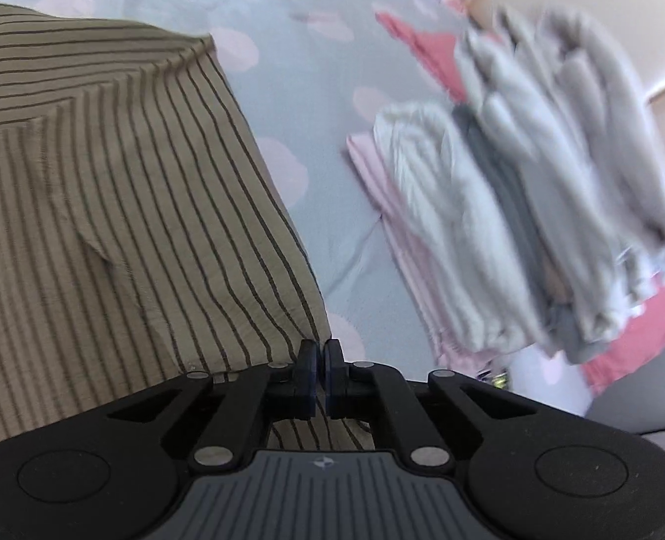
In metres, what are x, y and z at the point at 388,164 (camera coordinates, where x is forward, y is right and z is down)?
(0.294, 0.047, -0.087)

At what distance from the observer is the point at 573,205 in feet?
0.619

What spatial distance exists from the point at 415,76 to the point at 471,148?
0.244m

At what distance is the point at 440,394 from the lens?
0.085 metres

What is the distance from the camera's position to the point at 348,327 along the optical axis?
0.254m

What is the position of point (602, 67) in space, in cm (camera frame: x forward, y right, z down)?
(15.6, 16.9, -12.4)

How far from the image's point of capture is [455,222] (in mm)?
263

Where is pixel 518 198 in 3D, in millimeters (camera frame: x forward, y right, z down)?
(230, 129, -49)

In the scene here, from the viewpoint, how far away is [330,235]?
269mm

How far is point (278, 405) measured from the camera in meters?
0.094

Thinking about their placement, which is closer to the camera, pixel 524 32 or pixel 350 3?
pixel 524 32

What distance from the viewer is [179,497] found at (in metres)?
0.048

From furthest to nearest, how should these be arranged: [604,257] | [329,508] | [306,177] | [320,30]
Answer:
[320,30] → [306,177] → [604,257] → [329,508]

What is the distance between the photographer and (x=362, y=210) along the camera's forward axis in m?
0.294

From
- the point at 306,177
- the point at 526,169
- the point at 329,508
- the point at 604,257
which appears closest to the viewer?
the point at 329,508

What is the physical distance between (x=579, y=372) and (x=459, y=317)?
1.095ft

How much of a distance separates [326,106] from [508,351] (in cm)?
26.1

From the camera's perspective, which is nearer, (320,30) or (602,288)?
(602,288)

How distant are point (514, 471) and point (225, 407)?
61mm

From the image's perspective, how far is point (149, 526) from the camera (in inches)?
1.55

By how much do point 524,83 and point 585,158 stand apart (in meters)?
0.061

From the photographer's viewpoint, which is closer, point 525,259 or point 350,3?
point 525,259

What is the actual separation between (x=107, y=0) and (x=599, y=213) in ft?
1.406
